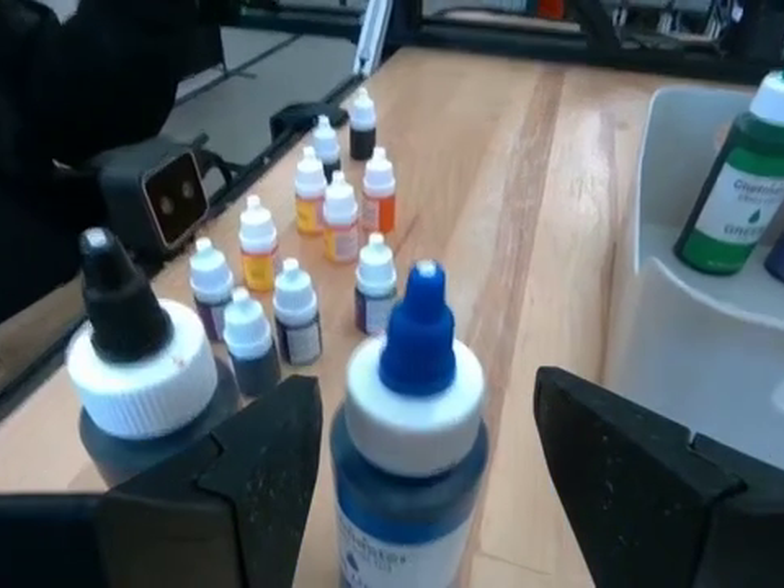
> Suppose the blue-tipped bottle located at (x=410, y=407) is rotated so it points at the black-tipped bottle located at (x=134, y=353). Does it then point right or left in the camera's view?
left
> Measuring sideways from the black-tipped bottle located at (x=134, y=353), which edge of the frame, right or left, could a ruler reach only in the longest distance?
right
